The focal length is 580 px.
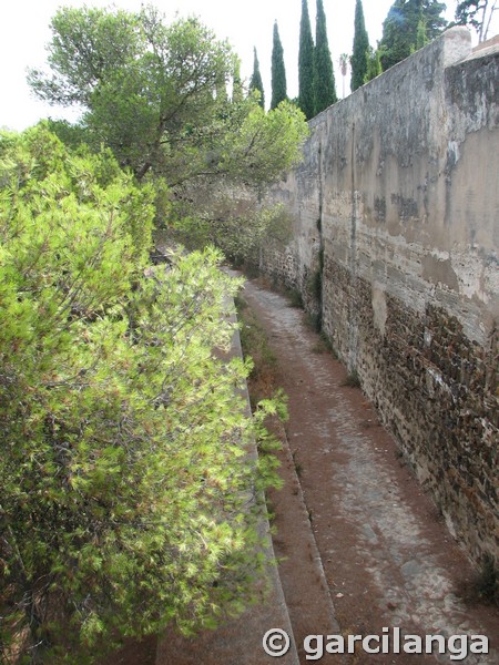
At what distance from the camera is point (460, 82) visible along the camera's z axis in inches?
219

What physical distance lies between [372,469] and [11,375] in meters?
6.25

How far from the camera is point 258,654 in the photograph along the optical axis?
3.83 meters

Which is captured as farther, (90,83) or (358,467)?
(90,83)

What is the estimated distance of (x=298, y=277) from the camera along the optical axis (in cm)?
1723

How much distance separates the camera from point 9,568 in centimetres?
313

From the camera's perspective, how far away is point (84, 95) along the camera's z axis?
10062 millimetres

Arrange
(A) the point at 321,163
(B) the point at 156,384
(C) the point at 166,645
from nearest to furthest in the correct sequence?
(B) the point at 156,384 < (C) the point at 166,645 < (A) the point at 321,163

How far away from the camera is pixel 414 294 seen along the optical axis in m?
7.23

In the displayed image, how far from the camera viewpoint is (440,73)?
19.9 feet

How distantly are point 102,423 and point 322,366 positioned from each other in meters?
9.41

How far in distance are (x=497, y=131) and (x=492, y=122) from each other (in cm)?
12

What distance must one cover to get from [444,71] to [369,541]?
5129mm

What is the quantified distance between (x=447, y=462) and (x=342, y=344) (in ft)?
18.5

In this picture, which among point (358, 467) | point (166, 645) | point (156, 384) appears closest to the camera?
point (156, 384)

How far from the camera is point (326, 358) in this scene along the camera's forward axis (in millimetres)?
12523

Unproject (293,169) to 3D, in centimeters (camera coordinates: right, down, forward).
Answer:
(119, -446, 1569)

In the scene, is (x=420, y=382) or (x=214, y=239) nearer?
(x=420, y=382)

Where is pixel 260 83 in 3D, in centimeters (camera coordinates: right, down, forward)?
(55, -1293, 2989)

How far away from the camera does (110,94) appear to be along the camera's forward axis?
8.32 metres

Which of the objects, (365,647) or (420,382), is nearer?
(365,647)

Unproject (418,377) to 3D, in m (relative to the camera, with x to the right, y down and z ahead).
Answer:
(2.11, 0.56, 7.17)

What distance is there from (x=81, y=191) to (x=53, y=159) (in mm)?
1348
